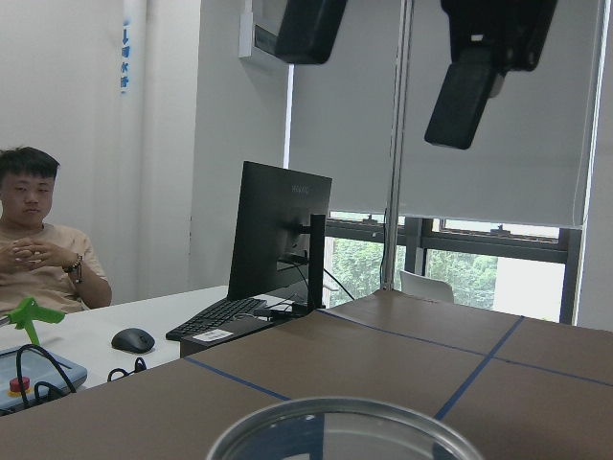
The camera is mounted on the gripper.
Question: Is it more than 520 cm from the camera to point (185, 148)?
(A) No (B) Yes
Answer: (A)

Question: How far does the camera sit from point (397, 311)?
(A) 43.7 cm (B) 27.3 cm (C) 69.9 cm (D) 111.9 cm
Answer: (D)

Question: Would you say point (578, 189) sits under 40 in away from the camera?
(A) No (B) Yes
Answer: (A)

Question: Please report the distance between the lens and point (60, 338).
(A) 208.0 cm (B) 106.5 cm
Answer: (B)

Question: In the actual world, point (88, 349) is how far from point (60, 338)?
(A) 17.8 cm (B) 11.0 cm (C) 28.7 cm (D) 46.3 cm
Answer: (B)

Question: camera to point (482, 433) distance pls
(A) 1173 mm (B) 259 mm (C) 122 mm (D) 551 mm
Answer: (D)

